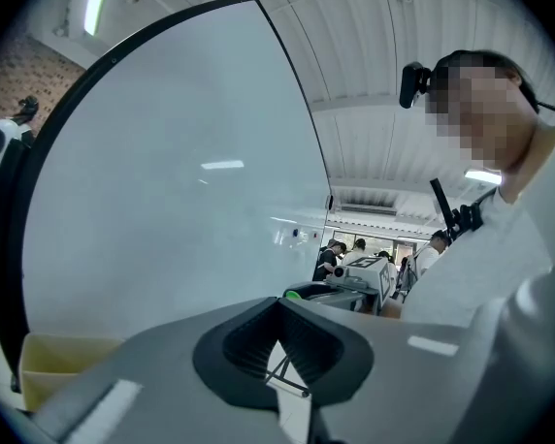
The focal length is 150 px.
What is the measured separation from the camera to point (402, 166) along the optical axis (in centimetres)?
215.9

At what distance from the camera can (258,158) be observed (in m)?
0.303

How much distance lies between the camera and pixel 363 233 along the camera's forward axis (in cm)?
472.8

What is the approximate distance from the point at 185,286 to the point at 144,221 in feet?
0.370

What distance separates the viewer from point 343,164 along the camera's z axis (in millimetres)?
2716

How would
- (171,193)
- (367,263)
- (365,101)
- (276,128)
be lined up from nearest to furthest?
(171,193), (367,263), (276,128), (365,101)

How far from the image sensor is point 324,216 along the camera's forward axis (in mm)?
1044

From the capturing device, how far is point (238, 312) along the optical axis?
0.081 meters

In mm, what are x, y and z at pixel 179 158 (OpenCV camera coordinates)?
(-126, -84, 161)

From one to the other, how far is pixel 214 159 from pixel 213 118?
0.066 meters

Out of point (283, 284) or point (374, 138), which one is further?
point (374, 138)

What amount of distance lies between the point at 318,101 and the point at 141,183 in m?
2.063

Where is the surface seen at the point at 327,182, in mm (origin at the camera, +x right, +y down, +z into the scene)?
(369, -292, 1038)

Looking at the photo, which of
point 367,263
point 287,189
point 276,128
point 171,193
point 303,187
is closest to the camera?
point 171,193

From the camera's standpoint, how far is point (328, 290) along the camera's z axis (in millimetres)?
221

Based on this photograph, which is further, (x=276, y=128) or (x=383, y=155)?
(x=383, y=155)

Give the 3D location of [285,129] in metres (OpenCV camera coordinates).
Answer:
(0.025, -0.279, 0.399)

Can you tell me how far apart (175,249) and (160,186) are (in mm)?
84

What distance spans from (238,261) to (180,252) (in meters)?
0.123

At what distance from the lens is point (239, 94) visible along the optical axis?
0.221 m

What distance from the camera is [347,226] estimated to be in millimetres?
4732

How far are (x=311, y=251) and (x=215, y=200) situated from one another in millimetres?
700

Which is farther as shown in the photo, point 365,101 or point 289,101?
point 365,101
